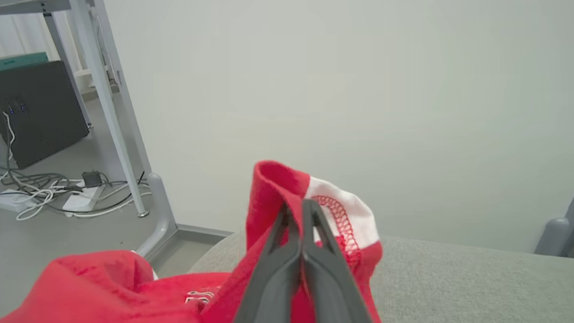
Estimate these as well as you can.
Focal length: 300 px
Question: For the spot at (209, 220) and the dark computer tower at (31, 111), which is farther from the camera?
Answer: the dark computer tower at (31, 111)

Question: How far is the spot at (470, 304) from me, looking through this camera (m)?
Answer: ~0.243m

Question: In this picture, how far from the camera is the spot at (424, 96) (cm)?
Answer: ~54.5cm

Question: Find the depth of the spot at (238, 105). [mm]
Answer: ~674mm

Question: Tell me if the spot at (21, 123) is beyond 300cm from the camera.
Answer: no

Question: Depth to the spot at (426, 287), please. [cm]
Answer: ~26.9cm

